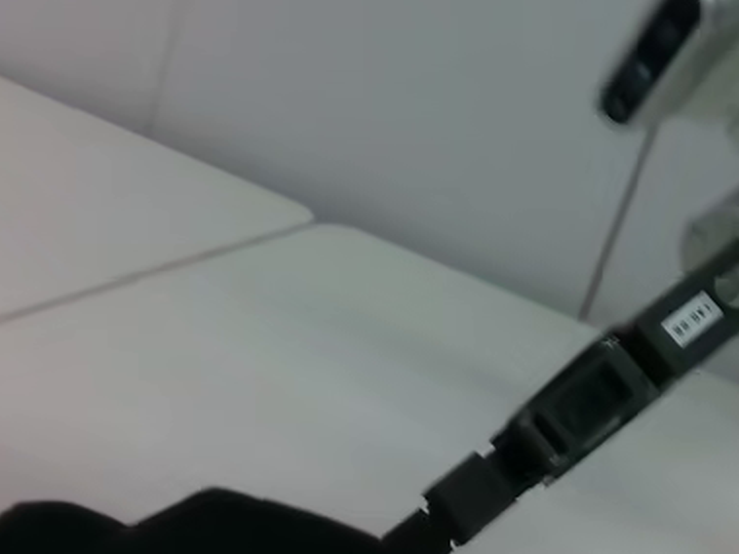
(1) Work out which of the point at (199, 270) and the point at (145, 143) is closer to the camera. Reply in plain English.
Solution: the point at (199, 270)
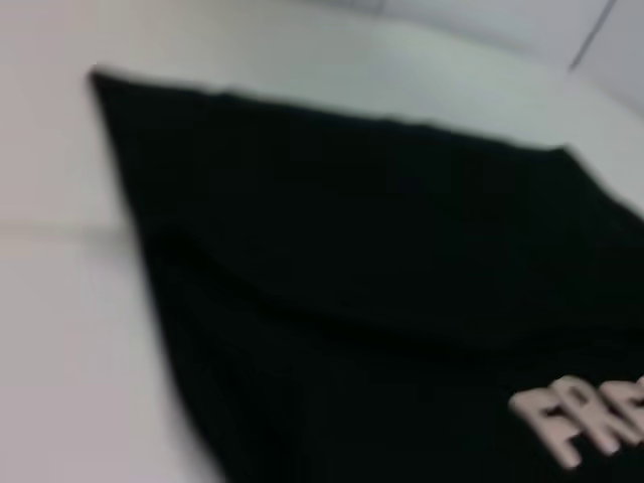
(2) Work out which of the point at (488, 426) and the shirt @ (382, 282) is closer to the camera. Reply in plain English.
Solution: the point at (488, 426)
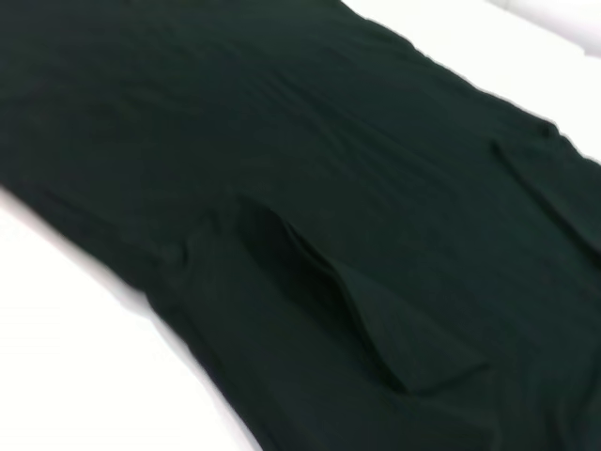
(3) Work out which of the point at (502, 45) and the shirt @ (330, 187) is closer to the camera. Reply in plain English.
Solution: the shirt @ (330, 187)
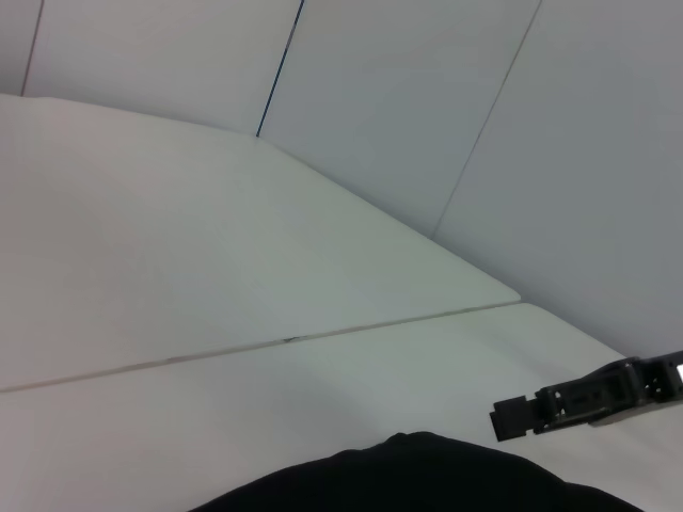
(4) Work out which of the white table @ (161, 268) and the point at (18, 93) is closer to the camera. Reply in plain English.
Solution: the white table @ (161, 268)
